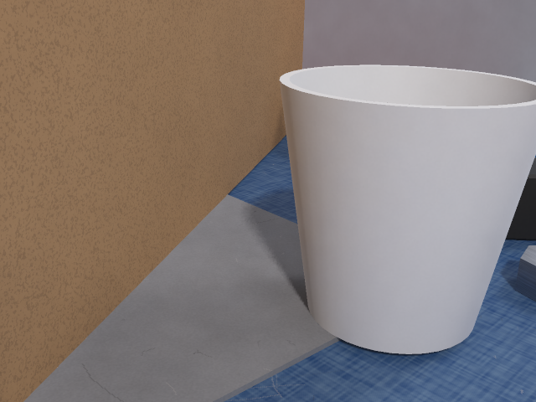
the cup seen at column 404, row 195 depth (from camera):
0.161 m
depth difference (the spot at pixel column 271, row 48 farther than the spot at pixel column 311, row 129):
0.214 m
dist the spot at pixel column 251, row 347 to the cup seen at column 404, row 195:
0.069 m
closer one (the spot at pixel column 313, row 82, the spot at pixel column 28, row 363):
the spot at pixel column 28, row 363
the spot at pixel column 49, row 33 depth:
0.157 m
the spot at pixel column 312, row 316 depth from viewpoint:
0.207 m
